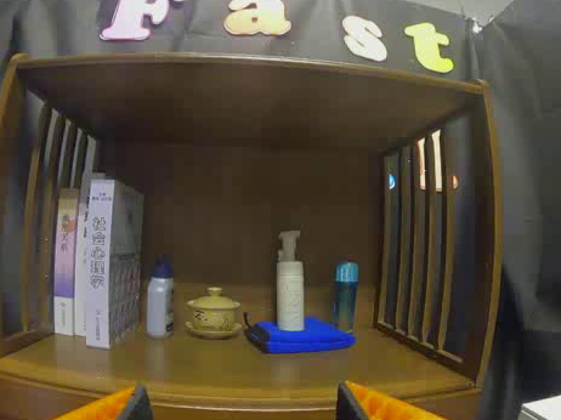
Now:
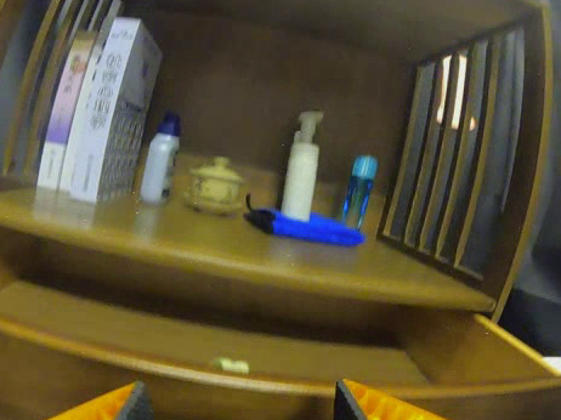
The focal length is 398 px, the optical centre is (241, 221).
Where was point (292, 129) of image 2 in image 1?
[274, 247]
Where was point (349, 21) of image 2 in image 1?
[307, 133]
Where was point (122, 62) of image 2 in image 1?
[106, 224]
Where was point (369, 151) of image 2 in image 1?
[349, 254]
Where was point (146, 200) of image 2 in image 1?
[153, 336]
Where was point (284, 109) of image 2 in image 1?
[265, 225]
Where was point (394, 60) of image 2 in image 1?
[361, 154]
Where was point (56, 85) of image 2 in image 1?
[53, 242]
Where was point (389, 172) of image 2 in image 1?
[374, 265]
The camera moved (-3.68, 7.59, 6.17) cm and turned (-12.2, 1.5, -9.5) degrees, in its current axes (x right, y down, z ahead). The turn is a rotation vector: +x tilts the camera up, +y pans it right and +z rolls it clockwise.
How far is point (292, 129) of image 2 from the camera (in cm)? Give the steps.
Match in image 1: (274, 247)
Lens distortion: too large to triangulate
Depth ≈ 64.2 cm
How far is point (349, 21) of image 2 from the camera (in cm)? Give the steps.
Match in image 1: (307, 133)
Lens distortion: too large to triangulate
Depth ≈ 51.6 cm
